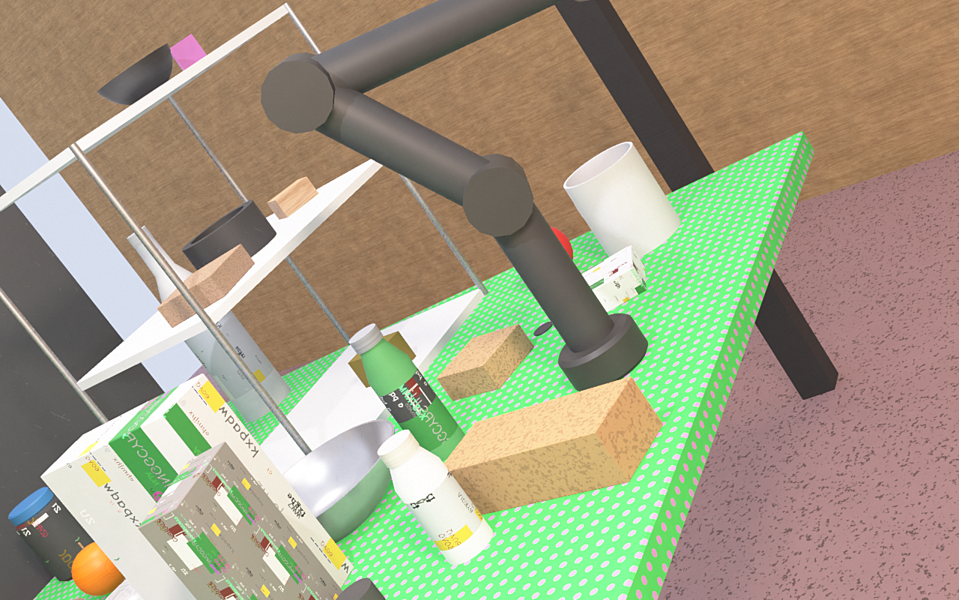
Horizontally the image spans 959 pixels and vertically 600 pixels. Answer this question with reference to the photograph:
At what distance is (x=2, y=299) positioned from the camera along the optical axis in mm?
1376

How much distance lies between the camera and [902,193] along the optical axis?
11.390ft

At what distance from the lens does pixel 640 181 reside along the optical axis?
1.341m

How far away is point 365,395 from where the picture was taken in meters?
1.490

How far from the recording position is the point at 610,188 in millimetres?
1332

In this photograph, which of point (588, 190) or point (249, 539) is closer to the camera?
point (249, 539)

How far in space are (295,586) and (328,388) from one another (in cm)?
64.7

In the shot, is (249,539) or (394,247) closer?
(249,539)

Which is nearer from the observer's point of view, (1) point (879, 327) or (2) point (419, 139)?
(2) point (419, 139)

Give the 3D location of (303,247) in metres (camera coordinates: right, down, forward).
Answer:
(-0.762, -0.228, 5.440)

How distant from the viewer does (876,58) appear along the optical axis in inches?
136.79

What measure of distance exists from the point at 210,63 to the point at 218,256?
0.711ft

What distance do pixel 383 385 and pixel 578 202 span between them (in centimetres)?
33.1

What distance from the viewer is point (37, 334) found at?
1.391m

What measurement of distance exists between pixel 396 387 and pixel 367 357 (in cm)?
3.9

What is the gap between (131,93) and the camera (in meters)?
1.339

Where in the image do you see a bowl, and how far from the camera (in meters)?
(140, 78), 1.330 meters

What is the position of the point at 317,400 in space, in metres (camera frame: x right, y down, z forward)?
(-0.206, 0.127, 1.600)

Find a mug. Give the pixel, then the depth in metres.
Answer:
[622,201], 1.336 metres
